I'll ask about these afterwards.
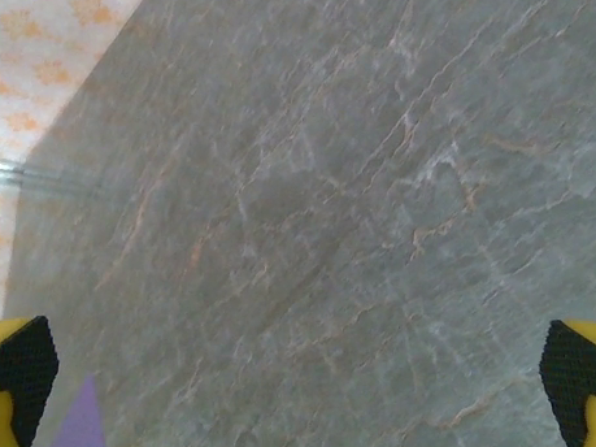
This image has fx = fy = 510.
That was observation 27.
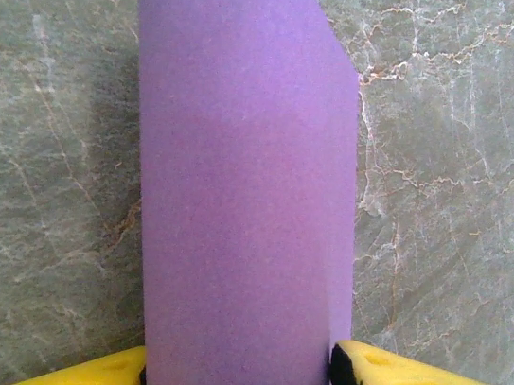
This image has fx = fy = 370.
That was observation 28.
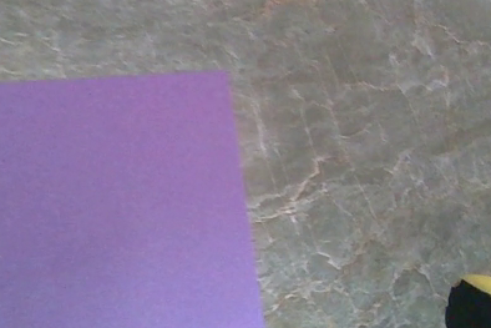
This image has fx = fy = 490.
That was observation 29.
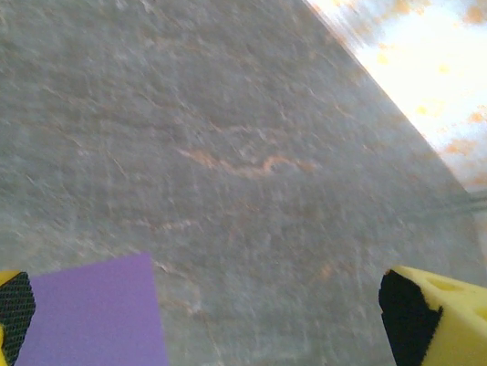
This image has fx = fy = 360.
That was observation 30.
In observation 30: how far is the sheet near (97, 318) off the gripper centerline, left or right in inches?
Approximately 2.1 inches left.
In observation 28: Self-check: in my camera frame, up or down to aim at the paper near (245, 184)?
Direction: up.
